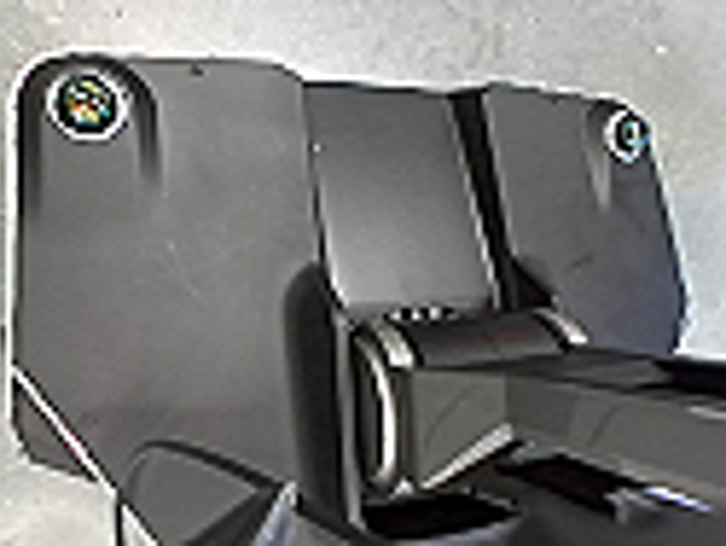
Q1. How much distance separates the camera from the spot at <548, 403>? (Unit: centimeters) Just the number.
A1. 24.3

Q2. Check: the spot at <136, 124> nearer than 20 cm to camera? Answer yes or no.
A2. no

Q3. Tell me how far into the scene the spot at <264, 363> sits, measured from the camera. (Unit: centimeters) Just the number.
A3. 41.2

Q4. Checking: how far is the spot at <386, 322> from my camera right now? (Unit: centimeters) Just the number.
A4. 39.0

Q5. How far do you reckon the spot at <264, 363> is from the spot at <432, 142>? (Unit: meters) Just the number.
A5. 0.298

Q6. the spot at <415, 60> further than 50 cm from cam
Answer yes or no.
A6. yes

